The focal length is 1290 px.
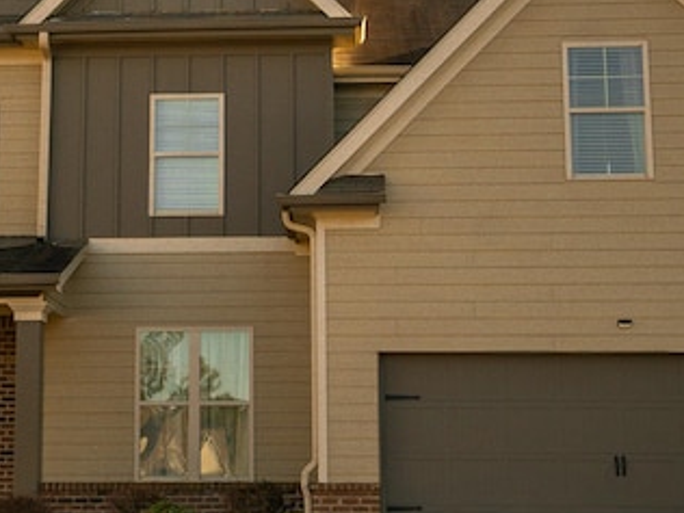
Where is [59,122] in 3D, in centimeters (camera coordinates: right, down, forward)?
(-332, -157, 1489)

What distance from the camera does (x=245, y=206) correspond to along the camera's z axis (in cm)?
1483

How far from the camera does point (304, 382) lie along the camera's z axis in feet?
47.7

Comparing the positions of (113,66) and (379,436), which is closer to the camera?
(379,436)

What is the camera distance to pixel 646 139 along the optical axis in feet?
43.1

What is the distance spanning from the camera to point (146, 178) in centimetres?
1485

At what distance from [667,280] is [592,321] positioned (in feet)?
2.76

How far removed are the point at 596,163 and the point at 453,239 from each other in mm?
1643

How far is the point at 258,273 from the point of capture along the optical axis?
14.7 m

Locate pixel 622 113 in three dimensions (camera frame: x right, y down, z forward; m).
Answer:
(2.81, -1.44, 13.20)

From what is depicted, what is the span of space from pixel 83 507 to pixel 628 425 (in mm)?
5913

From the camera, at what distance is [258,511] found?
42.6ft

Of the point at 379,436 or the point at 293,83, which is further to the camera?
the point at 293,83

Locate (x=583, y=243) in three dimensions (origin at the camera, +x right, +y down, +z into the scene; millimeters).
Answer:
(2368, -134, 12949)

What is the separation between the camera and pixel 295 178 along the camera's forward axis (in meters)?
14.8

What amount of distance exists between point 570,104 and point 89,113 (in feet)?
18.2

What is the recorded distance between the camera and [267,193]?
14.8 metres

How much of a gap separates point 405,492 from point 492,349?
1638 mm

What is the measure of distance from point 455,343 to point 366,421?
1168mm

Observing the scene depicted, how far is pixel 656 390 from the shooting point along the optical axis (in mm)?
13026
